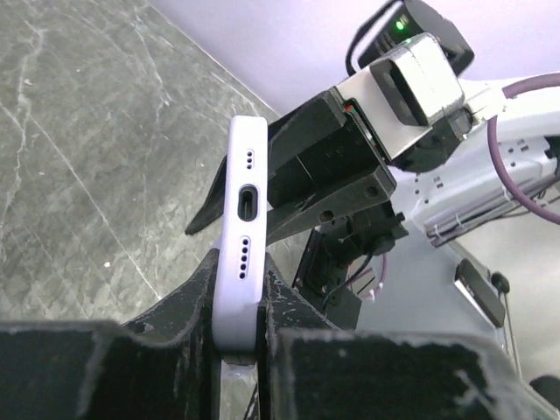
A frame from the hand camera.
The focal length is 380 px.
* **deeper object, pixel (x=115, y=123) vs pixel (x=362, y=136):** Pixel (x=115, y=123).
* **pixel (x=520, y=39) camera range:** 64.0 centimetres.
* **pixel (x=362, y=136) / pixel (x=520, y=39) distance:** 58.3 centimetres.
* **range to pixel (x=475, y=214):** 81.3 centimetres.
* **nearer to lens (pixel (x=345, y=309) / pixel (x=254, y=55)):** Pixel (x=345, y=309).
